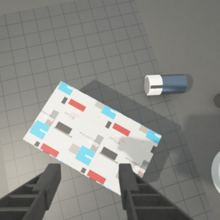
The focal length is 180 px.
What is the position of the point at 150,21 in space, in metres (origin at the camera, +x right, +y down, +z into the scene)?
(0.079, -0.171, 0.350)

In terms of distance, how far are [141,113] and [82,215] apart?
7.20 inches

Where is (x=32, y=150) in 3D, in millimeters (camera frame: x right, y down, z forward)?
(-122, 63, 280)

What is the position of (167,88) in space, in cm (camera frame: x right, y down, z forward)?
(9.2, -3.4, 29.2)

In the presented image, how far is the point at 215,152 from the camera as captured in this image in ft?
1.001

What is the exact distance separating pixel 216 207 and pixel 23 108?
345 mm

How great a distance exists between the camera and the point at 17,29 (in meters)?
0.322

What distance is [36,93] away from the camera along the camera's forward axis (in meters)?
0.300

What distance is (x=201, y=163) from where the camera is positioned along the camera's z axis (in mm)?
299

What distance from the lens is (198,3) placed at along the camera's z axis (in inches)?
14.52

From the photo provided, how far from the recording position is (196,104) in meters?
0.321

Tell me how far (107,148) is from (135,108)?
0.371 ft

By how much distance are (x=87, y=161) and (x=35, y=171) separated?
0.367 ft

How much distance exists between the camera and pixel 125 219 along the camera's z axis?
271 mm

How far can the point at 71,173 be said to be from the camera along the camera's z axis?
278 millimetres

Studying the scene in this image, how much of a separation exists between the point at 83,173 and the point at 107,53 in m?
0.212

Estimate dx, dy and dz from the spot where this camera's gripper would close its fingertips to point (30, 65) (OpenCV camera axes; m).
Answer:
(-0.124, -0.124, 0.179)

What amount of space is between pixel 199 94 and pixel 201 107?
0.94 inches

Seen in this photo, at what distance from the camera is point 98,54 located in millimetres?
325
